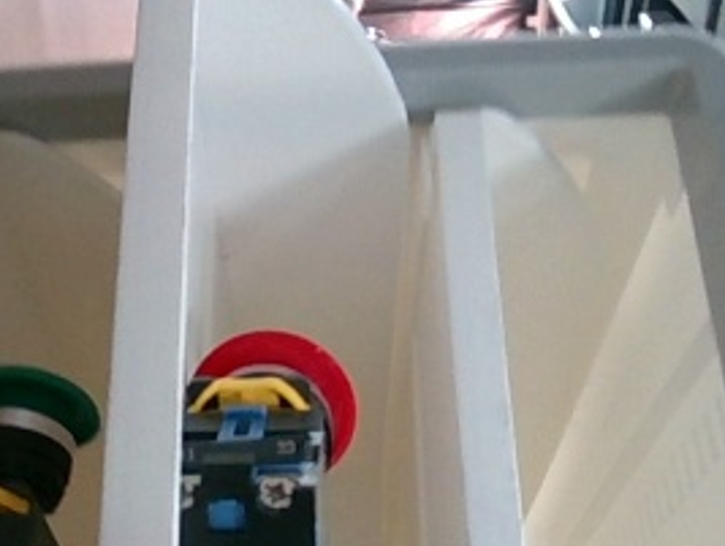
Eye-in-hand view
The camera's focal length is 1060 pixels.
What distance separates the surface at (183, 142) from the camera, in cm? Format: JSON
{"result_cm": 19.2}
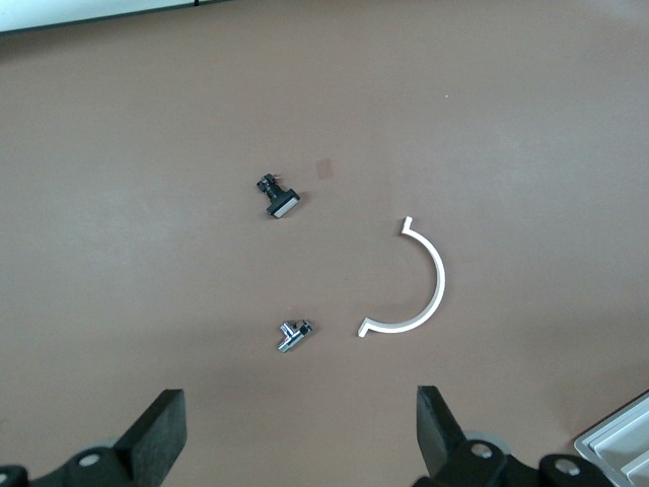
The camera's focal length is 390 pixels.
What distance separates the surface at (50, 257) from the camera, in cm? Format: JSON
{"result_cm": 64.2}
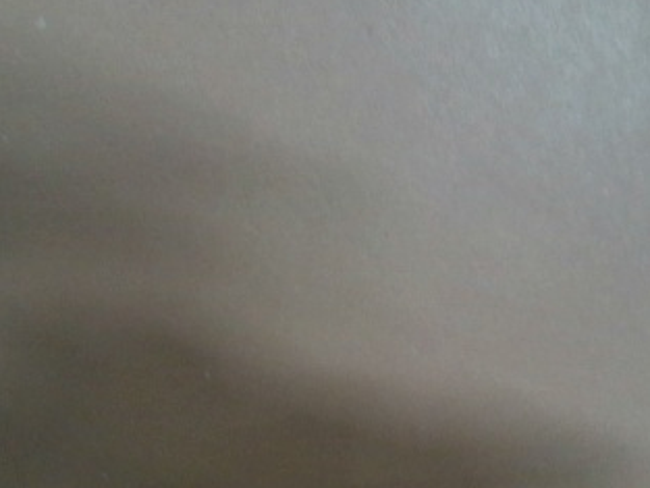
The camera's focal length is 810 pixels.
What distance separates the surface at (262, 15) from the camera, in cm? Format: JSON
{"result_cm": 23.0}
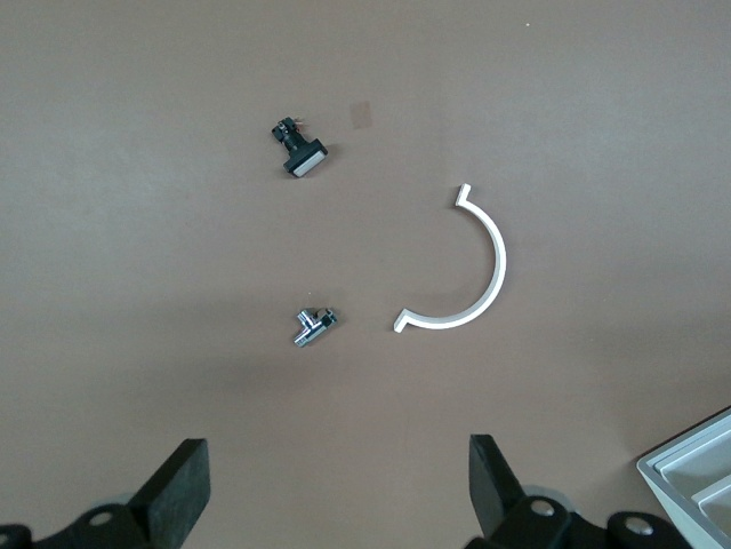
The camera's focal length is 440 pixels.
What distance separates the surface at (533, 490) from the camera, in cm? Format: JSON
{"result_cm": 58.0}
